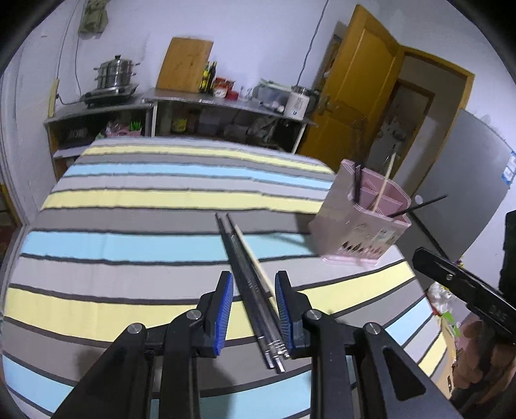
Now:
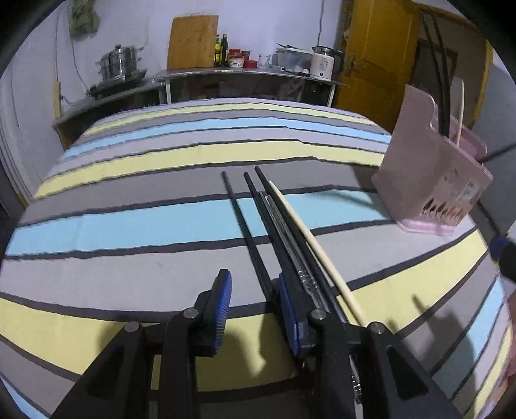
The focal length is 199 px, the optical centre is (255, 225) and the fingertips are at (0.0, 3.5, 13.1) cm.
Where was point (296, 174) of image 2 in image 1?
[253, 220]
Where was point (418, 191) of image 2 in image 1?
[336, 237]
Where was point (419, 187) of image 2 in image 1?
[337, 235]
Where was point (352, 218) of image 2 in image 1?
[286, 252]
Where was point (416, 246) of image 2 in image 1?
[334, 273]
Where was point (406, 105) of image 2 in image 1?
[339, 173]
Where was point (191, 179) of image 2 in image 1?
[184, 218]
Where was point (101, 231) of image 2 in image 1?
[123, 248]
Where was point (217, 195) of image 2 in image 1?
[201, 232]
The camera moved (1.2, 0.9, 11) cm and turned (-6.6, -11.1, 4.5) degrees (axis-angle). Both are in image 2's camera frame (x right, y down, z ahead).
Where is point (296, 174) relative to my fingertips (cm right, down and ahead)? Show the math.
Match in image 1: (253, 220)
Lens distortion: too large to triangulate
Depth ~ 20.8 cm
Right of the camera ~ 4.5 cm
Down from the camera ~ -5.6 cm
Offset = (right, down, depth) - fingertips = (4.5, -5.6, 20.8) - (0.0, 3.5, 13.1) = (4.5, -9.1, 7.7) cm
Between the fingers? no
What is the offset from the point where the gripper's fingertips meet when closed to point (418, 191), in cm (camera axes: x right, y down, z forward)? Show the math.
Match in image 1: (336, 237)
Lens distortion: too large to triangulate
Depth ~ 14.7 cm
Right of the camera ~ 16.4 cm
Down from the camera ~ -3.4 cm
Offset = (right, down, depth) - fingertips = (16.4, -3.4, 14.7) - (0.0, 3.5, 13.1) = (16.4, -6.9, 1.6) cm
Between the fingers? no
